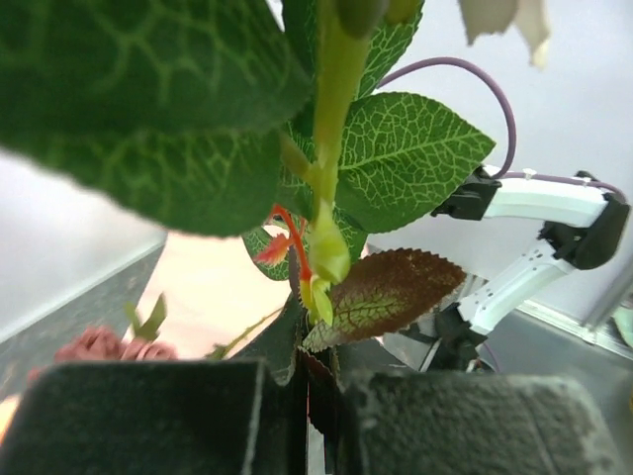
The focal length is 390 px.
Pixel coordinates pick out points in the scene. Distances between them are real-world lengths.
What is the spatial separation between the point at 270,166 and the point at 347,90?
22 mm

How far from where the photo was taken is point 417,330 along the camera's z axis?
87.1cm

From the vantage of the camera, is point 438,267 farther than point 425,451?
Yes

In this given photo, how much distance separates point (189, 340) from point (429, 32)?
805 millimetres

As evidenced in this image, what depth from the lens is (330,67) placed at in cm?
7.0

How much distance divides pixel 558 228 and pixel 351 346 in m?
0.62

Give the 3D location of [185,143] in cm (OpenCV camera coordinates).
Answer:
(-1.9, -1.3, 5.3)

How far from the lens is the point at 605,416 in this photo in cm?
73.7

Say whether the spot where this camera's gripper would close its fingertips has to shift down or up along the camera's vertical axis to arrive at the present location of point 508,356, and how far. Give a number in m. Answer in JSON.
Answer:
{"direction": "down", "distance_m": 0.237}

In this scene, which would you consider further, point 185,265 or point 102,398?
point 185,265

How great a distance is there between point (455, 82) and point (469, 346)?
0.54 metres

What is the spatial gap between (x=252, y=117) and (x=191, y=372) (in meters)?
0.04

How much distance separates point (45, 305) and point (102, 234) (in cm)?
18.7

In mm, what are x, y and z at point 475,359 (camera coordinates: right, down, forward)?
(293, 231, 737)

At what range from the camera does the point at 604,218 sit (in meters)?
0.54

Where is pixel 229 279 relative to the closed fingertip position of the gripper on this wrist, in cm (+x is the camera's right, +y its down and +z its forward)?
(-22.2, 7.9, 78.9)

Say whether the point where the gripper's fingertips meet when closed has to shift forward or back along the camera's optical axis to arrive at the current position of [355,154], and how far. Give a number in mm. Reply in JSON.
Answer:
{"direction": "back", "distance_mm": 39}

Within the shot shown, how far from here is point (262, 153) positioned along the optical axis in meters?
0.07

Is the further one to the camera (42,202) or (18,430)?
(42,202)

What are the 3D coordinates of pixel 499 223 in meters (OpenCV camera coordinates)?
(0.421, -0.038, 0.913)

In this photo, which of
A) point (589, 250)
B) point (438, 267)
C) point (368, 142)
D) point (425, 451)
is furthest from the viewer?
point (589, 250)

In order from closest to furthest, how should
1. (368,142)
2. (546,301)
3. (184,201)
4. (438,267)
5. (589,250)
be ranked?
(184,201), (438,267), (368,142), (589,250), (546,301)

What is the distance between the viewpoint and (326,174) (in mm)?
90

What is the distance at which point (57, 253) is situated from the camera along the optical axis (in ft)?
2.64

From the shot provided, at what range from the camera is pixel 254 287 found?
925 millimetres

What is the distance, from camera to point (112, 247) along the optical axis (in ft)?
3.01

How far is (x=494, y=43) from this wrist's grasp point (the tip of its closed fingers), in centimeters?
78.6
